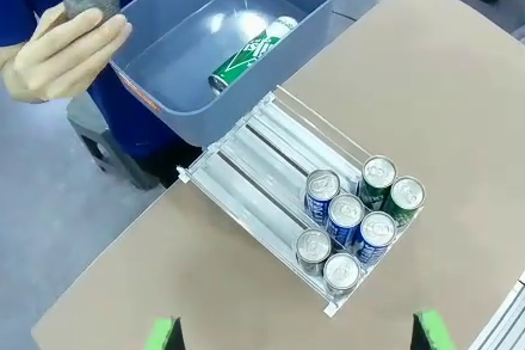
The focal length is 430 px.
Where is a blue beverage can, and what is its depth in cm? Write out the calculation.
Pixel: (346, 208)
Endpoints: (329, 213), (358, 224)
Apparent size = √((358 - 329)² + (224 - 213)²) = 31 px
True size ≈ 4.4 cm
Distance from the camera = focal length × true size / apparent size = 430 × 4.4 / 31 = 61.0 cm
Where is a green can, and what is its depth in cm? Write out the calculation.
Pixel: (405, 202)
Endpoints: (390, 189), (417, 209)
Apparent size = √((417 - 390)² + (209 - 189)²) = 34 px
True size ≈ 4.9 cm
Distance from the camera = focal length × true size / apparent size = 430 × 4.9 / 34 = 62.0 cm
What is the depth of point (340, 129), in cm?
81.4
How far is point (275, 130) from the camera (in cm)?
81.5
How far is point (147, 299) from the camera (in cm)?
71.5
